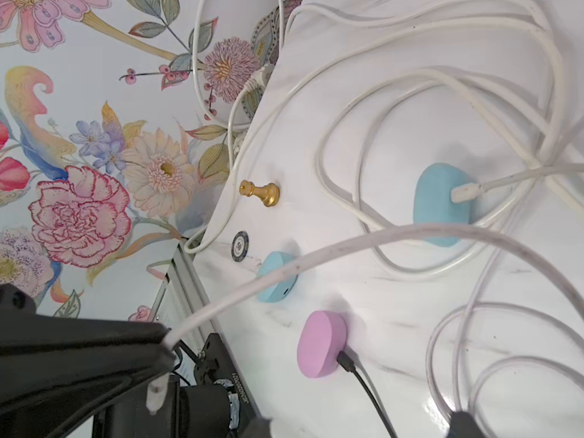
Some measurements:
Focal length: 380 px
Of the spot at pixel (16, 37) and the spot at pixel (150, 305), the more remote from the camera is the spot at pixel (150, 305).
Of the spot at pixel (300, 184) and the spot at pixel (427, 74), the more remote from the camera is the spot at pixel (300, 184).
Of the spot at pixel (57, 308) and the spot at pixel (306, 93), the more remote from the camera is the spot at pixel (57, 308).
